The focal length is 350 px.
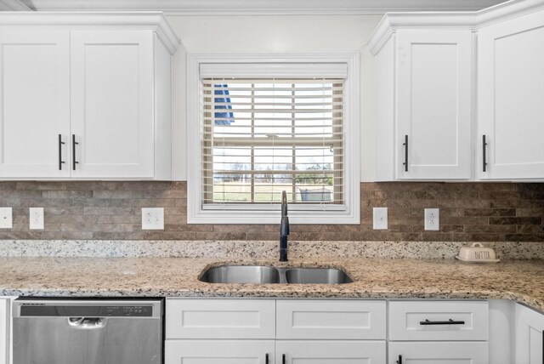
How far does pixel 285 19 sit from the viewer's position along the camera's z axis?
2.17m

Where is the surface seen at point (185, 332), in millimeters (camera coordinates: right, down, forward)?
(-363, 635, 1472)

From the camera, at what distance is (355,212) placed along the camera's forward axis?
2.15m

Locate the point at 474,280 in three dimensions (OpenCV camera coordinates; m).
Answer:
(0.93, 0.45, 1.60)

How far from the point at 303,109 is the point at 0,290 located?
179cm

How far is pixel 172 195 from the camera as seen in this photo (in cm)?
217

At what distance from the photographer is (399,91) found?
1821 millimetres

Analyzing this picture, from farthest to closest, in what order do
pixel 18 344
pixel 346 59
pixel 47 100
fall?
pixel 346 59 → pixel 47 100 → pixel 18 344

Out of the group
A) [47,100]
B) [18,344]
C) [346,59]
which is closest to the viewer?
[18,344]

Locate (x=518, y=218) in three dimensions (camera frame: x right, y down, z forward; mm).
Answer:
(1492, 223, 2111)

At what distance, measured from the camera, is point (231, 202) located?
7.34ft

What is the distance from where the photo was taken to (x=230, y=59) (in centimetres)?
217

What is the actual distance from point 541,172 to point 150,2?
7.59 ft

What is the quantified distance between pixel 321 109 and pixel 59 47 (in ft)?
4.91

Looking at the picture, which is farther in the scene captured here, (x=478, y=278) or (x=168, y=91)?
(x=168, y=91)

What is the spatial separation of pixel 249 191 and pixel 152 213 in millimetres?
611

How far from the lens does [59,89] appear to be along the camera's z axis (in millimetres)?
1823

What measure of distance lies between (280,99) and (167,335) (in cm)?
149

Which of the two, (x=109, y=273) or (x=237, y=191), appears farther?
(x=237, y=191)

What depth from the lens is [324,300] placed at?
148 centimetres

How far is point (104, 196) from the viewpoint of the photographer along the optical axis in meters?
2.14

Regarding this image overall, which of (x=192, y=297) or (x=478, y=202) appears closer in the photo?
(x=192, y=297)

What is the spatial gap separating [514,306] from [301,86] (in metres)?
1.60
